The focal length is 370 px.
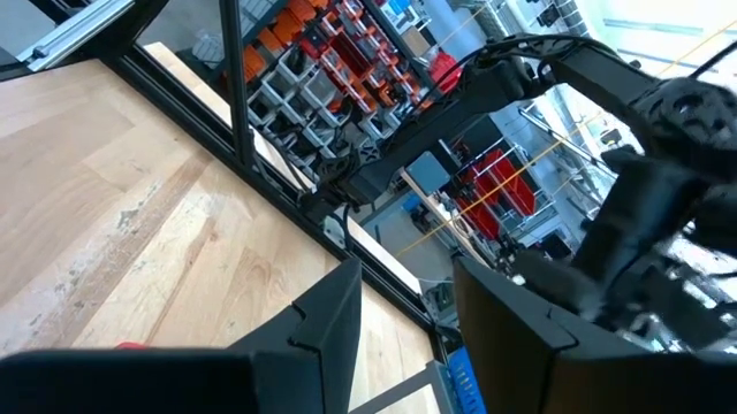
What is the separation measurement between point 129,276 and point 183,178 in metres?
0.170

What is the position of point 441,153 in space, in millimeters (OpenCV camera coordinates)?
(420, -325, 2205)

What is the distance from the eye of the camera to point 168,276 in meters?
0.355

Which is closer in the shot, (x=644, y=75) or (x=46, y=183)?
(x=46, y=183)

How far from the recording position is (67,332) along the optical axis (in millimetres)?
258

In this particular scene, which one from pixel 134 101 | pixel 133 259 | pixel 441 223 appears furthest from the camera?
pixel 441 223

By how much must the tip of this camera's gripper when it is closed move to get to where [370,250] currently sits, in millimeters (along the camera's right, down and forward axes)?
(-11, 67, 656)

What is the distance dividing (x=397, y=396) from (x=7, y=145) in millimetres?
421

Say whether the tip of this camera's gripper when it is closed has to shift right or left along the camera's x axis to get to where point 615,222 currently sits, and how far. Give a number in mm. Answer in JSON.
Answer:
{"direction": "right", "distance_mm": 182}

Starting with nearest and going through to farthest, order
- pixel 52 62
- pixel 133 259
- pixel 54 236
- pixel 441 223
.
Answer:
pixel 54 236
pixel 133 259
pixel 52 62
pixel 441 223

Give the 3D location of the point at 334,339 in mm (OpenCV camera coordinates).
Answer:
(-6, 23, 66)

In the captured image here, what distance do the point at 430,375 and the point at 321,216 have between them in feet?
1.065

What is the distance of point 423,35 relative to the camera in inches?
82.53

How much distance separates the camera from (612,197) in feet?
0.991

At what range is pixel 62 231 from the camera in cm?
29.9

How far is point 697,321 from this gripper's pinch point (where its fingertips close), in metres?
0.259

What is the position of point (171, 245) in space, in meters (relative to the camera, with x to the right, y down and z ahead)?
(-0.204, 0.038, 0.379)

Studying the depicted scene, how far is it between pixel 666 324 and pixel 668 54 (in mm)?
4481

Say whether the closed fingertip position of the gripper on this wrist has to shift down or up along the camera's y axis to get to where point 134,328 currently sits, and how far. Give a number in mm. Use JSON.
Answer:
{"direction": "down", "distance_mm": 78}

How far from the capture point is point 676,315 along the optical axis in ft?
0.846

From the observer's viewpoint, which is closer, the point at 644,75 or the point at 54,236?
the point at 54,236

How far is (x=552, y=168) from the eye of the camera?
414.8cm

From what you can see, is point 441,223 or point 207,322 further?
point 441,223

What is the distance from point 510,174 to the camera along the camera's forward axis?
4134mm

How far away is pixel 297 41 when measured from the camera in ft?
6.785

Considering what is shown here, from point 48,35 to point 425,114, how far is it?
0.443 meters

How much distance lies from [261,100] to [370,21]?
74.1cm
